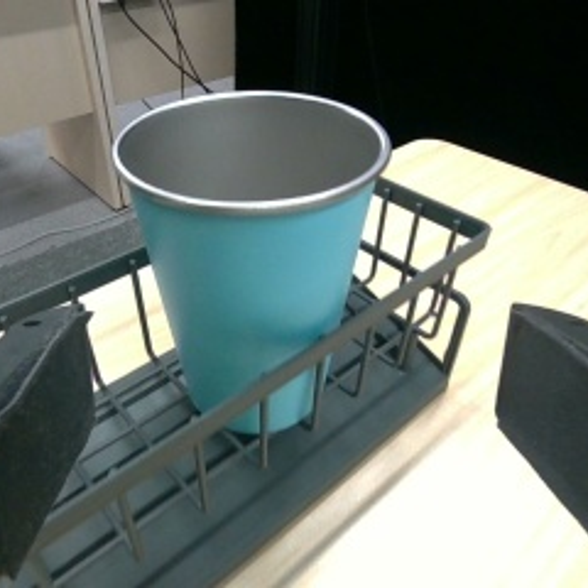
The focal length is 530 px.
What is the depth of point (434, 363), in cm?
28.5
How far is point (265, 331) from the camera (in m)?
0.170
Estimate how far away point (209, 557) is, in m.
0.211
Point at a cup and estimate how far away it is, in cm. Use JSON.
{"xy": [251, 165], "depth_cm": 21.1}
